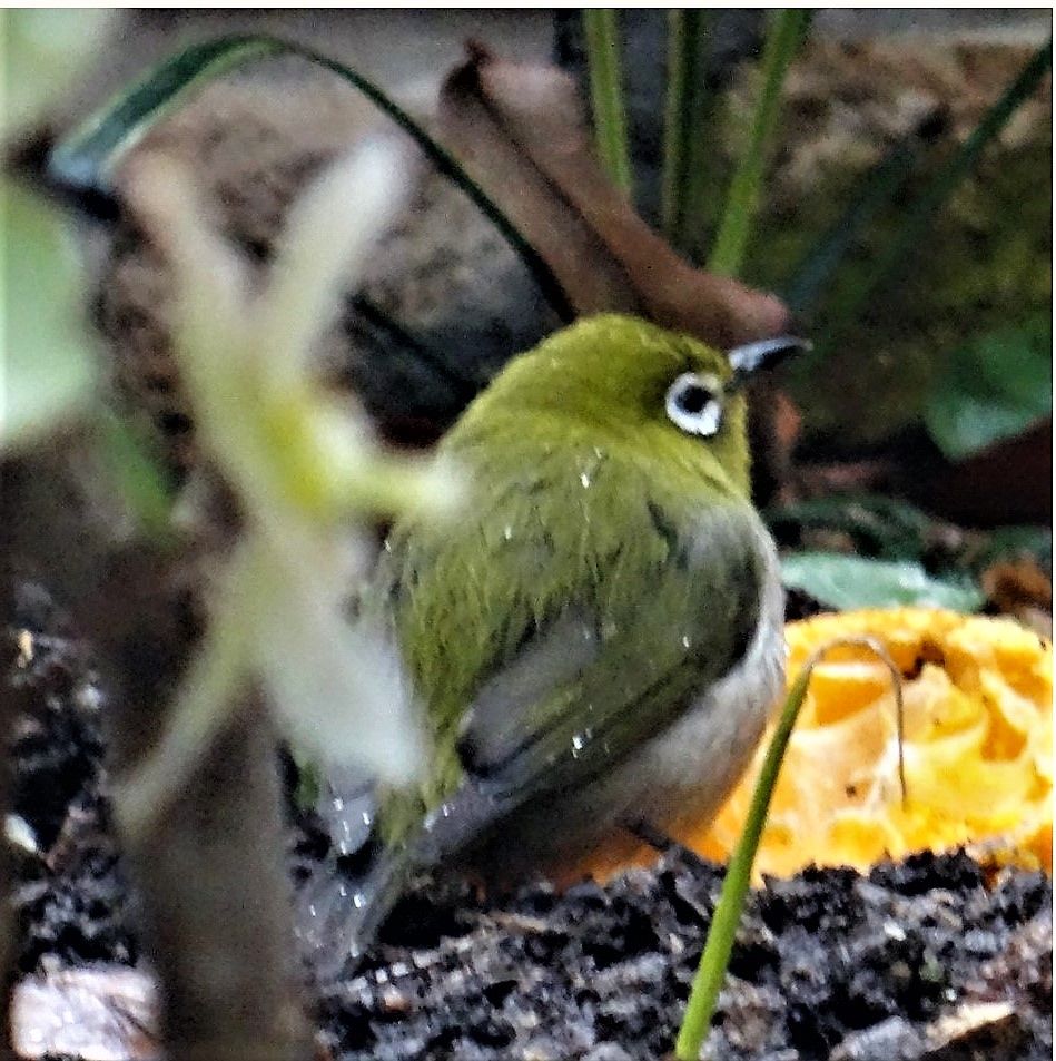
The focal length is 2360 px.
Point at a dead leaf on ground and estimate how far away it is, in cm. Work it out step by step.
Location: (583, 205)
Endpoints: (450, 78), (733, 345)
Size in pixels = sqrt((733 - 450)**2 + (345 - 78)**2) = 389 px
Actual size ~ 4.9 cm
Distance from the camera = focal length * actual size / size in pixels = 2360 * 4.9 / 389 = 29.7 cm
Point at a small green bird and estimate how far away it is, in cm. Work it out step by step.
Location: (578, 613)
Endpoints: (346, 956), (693, 342)
Size in pixels = sqrt((693 - 346)**2 + (956 - 342)**2) = 705 px
Actual size ~ 9.0 cm
Distance from the camera = focal length * actual size / size in pixels = 2360 * 9.0 / 705 = 30.1 cm
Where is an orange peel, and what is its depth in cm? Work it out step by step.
Location: (944, 748)
Endpoints: (683, 842), (1050, 688)
Size in pixels = sqrt((1050 - 683)**2 + (842 - 688)**2) = 398 px
Actual size ~ 5.4 cm
Distance from the camera = focal length * actual size / size in pixels = 2360 * 5.4 / 398 = 32.0 cm
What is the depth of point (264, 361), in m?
0.183
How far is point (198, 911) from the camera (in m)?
0.192
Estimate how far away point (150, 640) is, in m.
0.187
